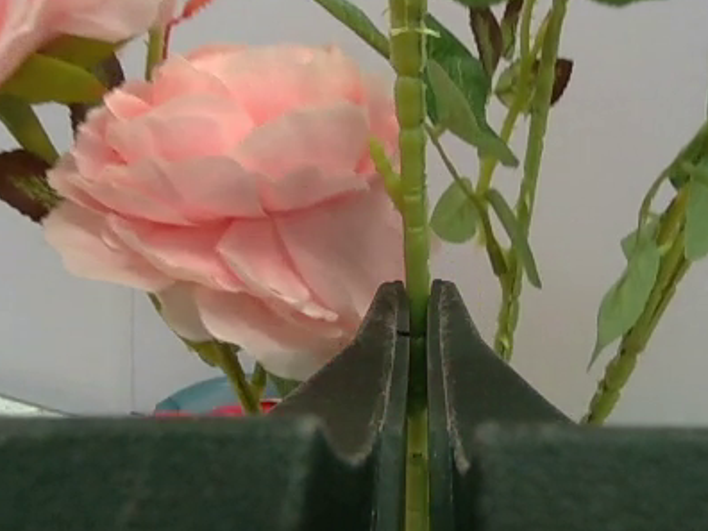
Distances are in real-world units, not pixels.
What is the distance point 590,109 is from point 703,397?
0.763 feet

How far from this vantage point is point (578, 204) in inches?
19.77

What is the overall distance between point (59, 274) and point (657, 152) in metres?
0.56

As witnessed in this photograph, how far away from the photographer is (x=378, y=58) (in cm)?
52.3

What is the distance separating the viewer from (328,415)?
8.2 cm

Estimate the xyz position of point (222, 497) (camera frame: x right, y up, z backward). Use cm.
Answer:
(-0.6, -1.1, -3.4)

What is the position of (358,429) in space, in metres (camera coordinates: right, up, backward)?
(0.001, -0.017, -0.076)

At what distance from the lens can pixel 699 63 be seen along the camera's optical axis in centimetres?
44.0

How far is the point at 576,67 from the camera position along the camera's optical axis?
0.47 meters

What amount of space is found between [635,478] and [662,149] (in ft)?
1.60

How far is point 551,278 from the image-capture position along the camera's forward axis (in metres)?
0.53

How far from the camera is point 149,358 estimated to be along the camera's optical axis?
70.2 cm

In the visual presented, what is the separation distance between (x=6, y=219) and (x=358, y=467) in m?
0.75

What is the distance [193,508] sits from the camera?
0.03 metres

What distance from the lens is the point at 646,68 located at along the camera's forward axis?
1.491 ft

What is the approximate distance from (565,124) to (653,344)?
0.18 meters

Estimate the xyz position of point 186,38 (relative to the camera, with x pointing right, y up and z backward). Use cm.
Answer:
(-13.6, 18.6, -57.8)
